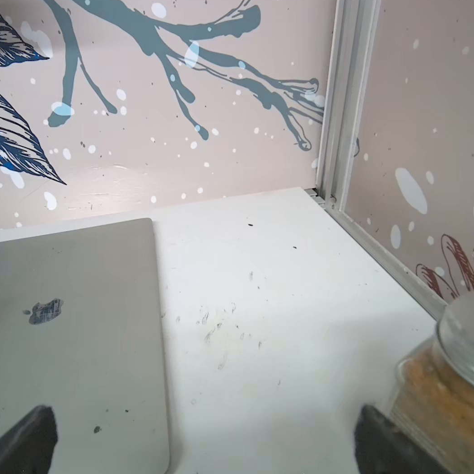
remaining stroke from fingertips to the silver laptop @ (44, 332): 14.8 centimetres
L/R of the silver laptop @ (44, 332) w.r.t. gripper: Left
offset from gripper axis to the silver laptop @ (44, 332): Left by 14.0 centimetres / down by 9.6 centimetres
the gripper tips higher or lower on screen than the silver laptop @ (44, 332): Lower
